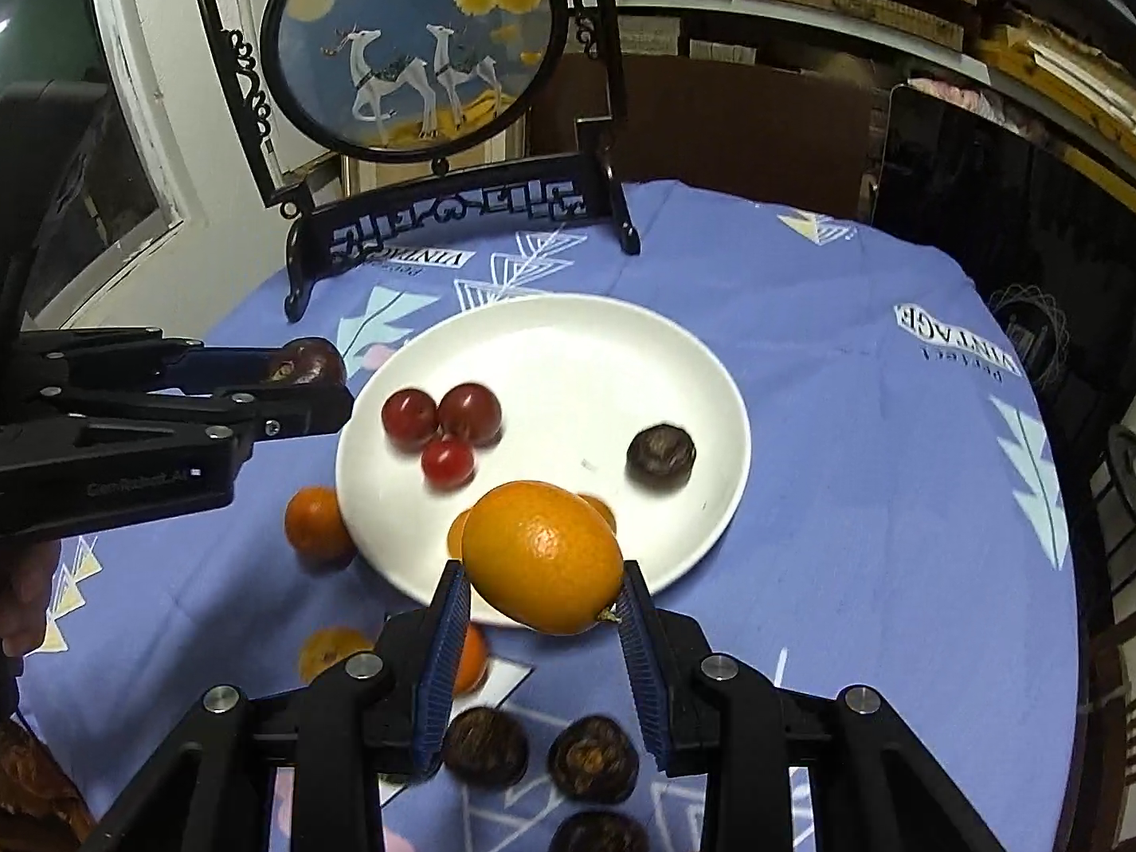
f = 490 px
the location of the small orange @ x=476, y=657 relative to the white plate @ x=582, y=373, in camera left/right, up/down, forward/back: 6.0 centimeters left, 15.4 centimeters down and 13.8 centimeters back
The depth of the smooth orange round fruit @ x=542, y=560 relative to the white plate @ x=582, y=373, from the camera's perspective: closer.
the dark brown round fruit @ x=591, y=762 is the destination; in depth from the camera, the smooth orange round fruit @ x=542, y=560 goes farther
